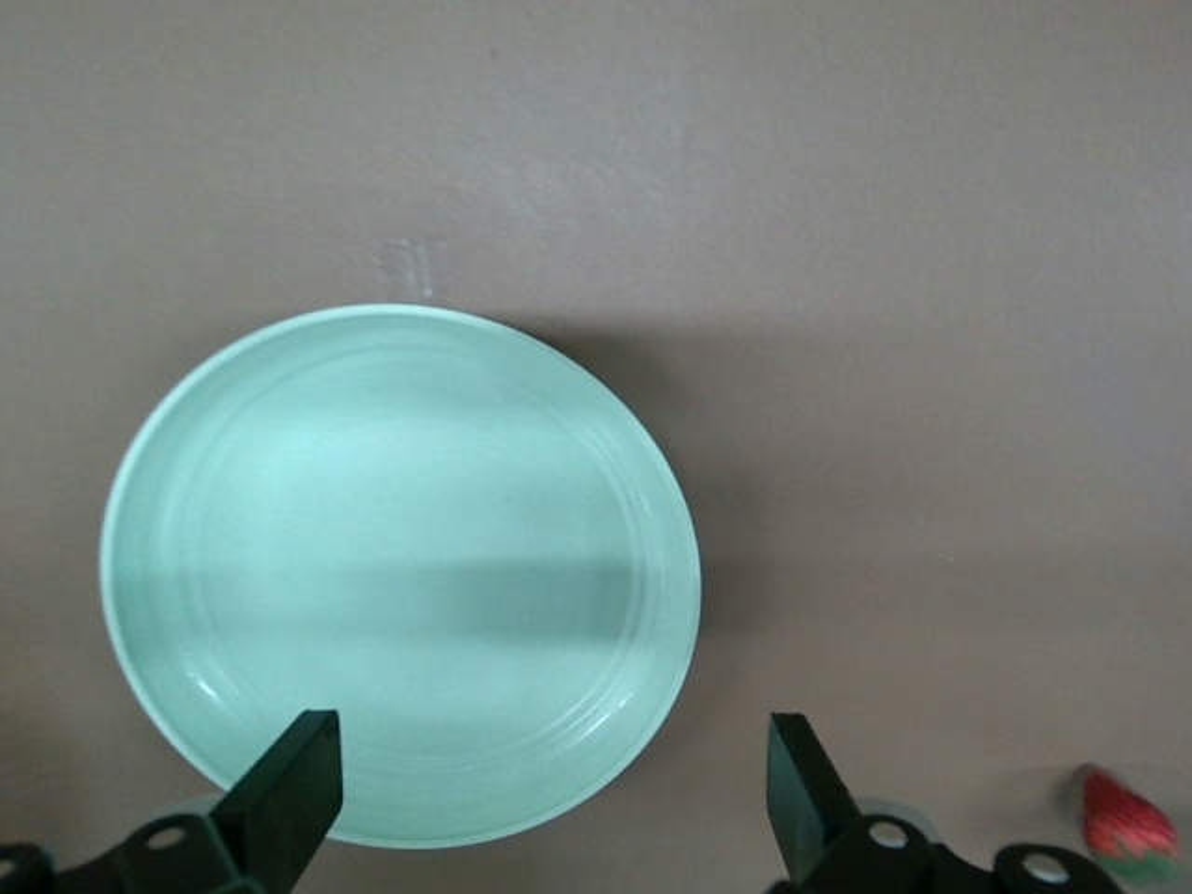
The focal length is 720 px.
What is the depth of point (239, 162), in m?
0.232
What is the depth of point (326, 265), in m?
0.241
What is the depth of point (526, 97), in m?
0.232
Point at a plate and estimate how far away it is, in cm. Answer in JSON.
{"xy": [386, 516], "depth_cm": 25.6}
